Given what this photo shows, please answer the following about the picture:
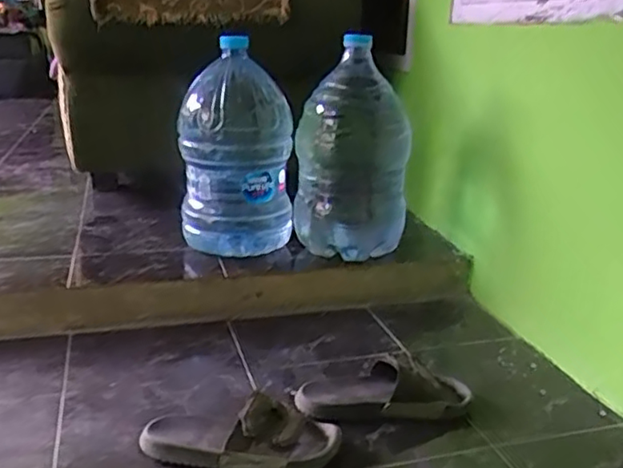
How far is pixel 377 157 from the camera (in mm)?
1224

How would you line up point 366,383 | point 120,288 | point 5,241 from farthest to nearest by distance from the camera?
point 5,241
point 120,288
point 366,383

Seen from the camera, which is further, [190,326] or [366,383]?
[190,326]

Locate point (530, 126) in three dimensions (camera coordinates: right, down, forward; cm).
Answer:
(39.5, -19.4, 115.8)

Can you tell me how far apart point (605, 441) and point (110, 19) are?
1.21m

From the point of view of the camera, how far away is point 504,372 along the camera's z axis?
1.08m

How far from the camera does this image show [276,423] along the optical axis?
836 millimetres

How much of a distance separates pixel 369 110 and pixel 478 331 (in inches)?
18.78

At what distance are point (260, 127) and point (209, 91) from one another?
0.12m

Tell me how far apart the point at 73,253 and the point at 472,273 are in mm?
803

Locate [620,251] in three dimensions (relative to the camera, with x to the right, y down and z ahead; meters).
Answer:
(0.454, 0.025, 0.942)

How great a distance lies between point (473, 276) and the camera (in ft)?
4.27

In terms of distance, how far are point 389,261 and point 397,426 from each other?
16.52 inches

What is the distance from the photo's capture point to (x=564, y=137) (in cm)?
108.3

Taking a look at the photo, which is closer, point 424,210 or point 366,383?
point 366,383

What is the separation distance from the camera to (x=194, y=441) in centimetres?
84.1

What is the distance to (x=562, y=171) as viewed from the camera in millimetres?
1091

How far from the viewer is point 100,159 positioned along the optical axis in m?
1.46

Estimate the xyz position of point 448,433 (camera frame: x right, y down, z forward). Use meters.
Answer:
(0.191, 0.278, 0.898)

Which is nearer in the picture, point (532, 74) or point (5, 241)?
point (532, 74)

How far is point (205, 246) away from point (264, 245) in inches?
4.75

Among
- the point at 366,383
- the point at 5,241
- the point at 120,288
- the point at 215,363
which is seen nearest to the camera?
the point at 366,383

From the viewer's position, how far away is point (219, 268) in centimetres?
124.4
